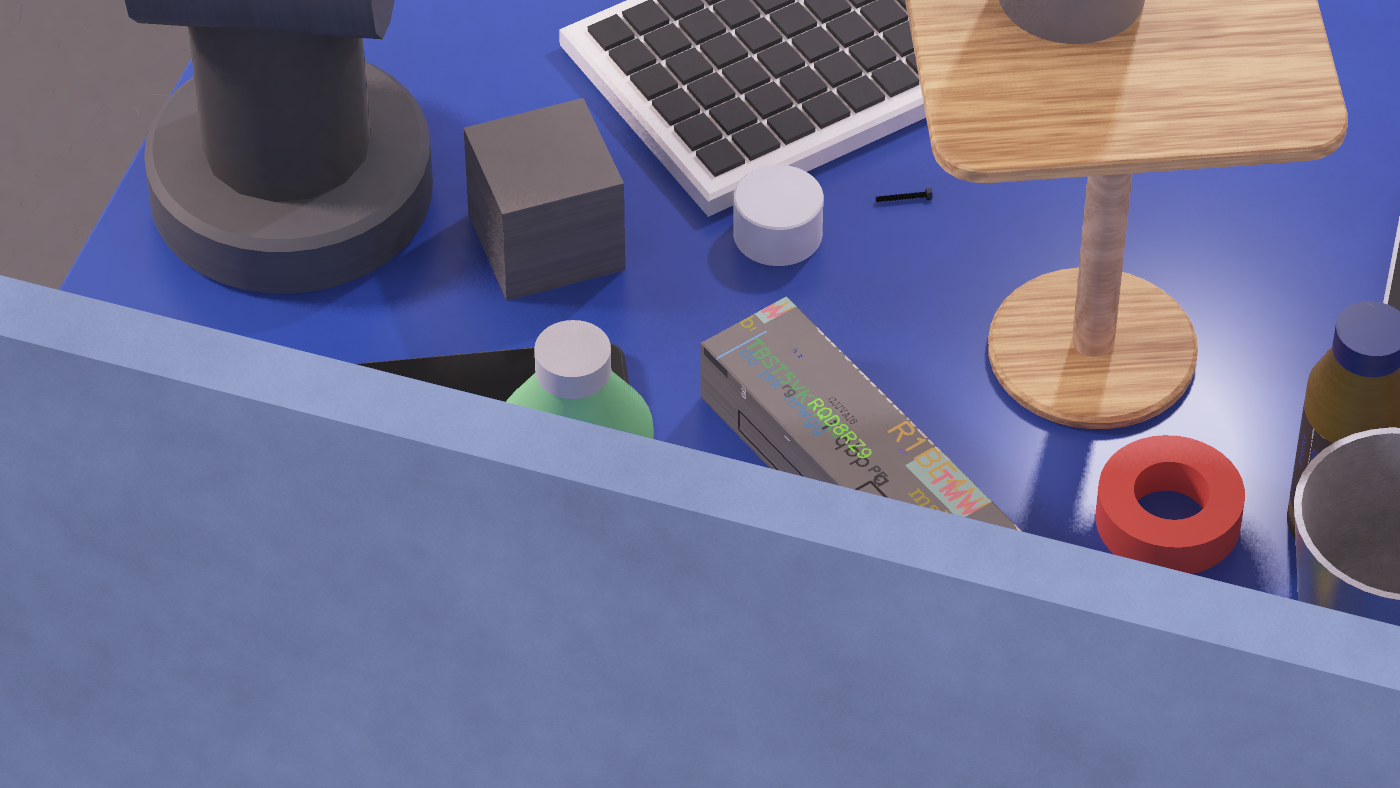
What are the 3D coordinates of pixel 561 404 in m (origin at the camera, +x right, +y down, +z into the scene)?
(-0.055, 0.004, 1.769)

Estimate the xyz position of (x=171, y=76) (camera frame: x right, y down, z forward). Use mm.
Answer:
(-399, -240, 3395)

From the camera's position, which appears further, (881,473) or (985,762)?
(881,473)

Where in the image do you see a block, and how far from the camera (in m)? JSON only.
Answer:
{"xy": [545, 198], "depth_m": 1.957}

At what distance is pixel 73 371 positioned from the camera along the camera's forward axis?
1201 mm

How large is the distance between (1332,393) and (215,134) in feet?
1.652

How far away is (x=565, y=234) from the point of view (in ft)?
6.478

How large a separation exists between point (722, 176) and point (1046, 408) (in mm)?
192

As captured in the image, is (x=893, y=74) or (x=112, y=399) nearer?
(x=112, y=399)

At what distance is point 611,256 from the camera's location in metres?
1.996

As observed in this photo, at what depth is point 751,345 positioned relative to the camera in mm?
1927

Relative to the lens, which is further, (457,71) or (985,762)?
(457,71)

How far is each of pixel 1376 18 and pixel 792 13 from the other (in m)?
0.276

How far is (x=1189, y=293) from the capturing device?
6.549 ft

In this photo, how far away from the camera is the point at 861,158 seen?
2.051 meters

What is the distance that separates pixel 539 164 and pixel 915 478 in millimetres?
230

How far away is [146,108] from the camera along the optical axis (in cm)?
337.3

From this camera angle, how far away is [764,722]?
1.218m

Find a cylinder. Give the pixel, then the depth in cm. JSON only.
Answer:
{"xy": [778, 215], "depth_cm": 199.3}
